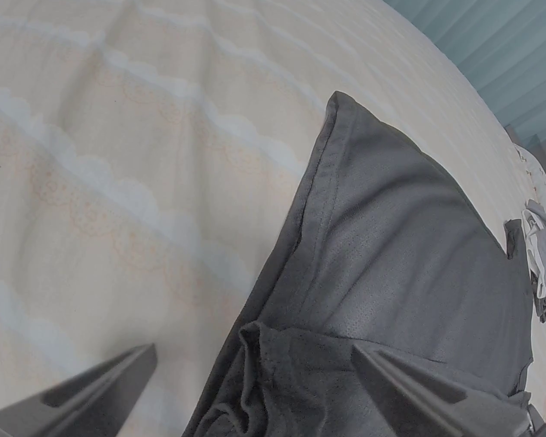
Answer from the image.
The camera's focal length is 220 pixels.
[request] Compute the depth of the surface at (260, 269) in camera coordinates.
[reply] 11.0 cm
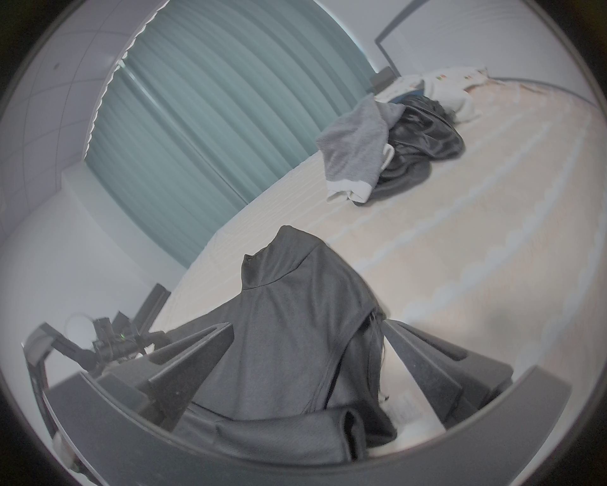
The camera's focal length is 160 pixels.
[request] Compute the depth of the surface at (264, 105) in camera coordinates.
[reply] 112.8 cm
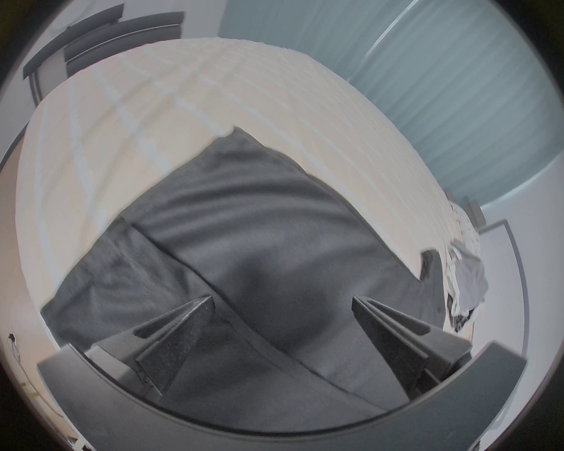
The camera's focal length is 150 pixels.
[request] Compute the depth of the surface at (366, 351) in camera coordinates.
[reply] 12.5 cm
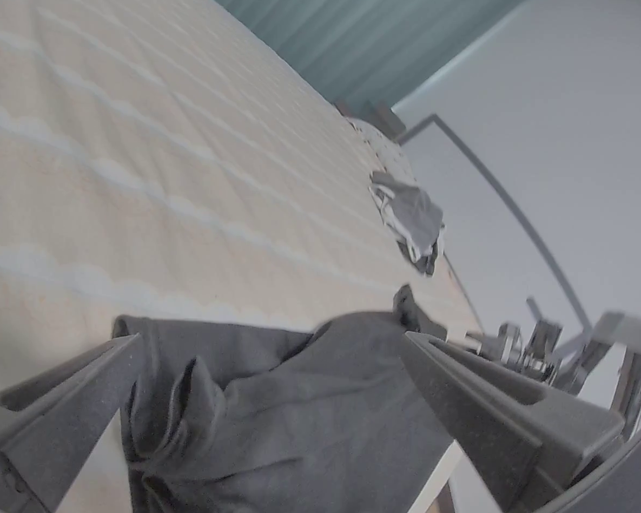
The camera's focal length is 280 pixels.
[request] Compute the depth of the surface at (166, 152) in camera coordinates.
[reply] 19.3 cm
